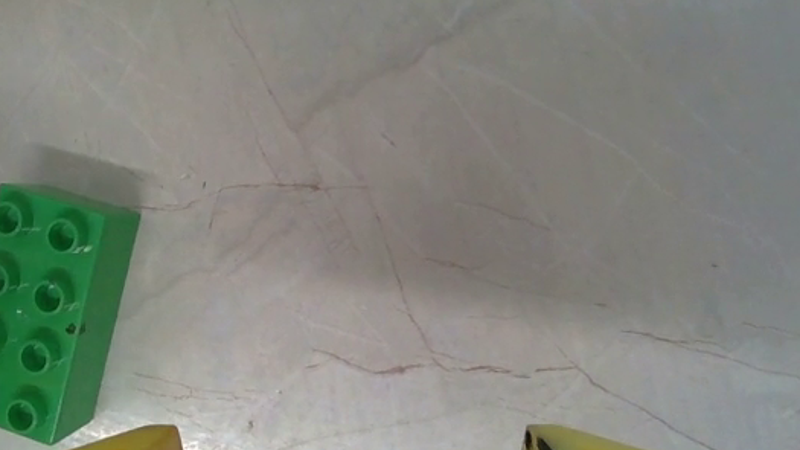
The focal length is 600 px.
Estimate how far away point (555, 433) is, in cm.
8.4
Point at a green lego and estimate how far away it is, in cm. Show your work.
Location: (60, 247)
Endpoints: (15, 431), (70, 194)
Span in the image = √((70 − 15)² + (431 − 194)²) = 243 px
True span ≈ 6.3 cm
Distance from the camera = focal length × true span / span in the image = 600 × 6.3 / 243 = 15.6 cm
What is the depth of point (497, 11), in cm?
15.3
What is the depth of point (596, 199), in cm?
15.2
